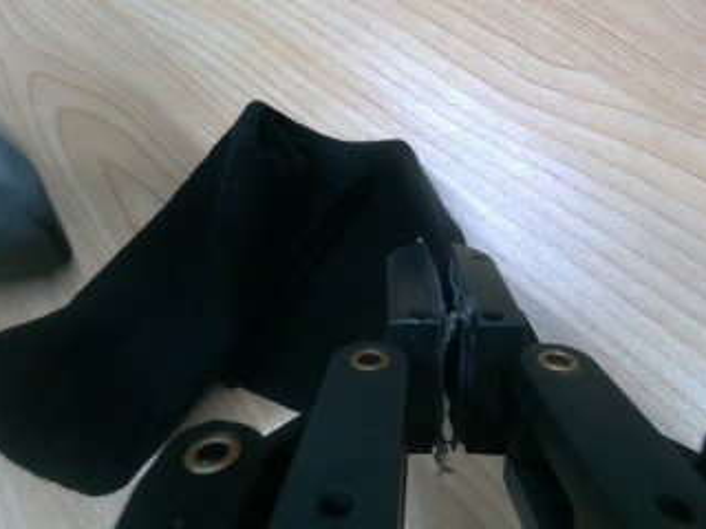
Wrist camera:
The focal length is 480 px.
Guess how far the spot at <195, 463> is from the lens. 5.8 cm.
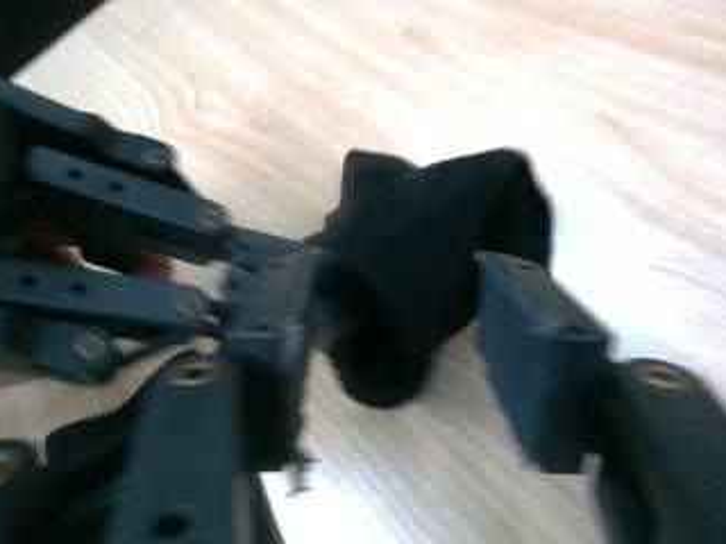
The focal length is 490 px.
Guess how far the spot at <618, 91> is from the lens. 20.6 cm.
